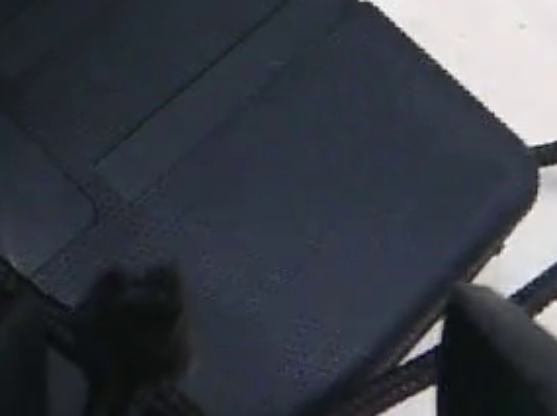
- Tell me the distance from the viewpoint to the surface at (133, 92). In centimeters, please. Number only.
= 21.2
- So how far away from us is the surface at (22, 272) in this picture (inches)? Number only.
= 7.7
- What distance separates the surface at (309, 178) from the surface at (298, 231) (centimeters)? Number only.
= 1.3
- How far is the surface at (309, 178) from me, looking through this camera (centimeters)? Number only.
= 21.5
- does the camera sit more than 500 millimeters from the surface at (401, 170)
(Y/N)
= N
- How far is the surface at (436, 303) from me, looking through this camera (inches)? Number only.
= 8.5
